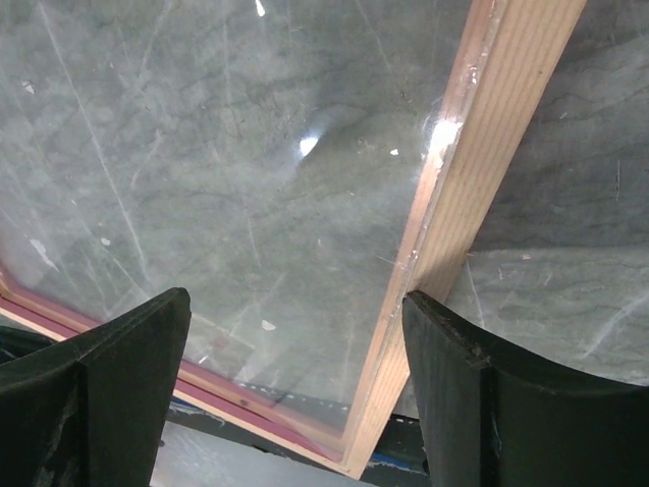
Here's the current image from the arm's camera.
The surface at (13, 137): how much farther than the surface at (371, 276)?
It's 0.031 metres deeper.
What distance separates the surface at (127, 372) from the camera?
0.098 metres.
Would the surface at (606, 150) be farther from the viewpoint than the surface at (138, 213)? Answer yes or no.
no
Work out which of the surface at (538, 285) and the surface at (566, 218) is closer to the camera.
The closer one is the surface at (566, 218).
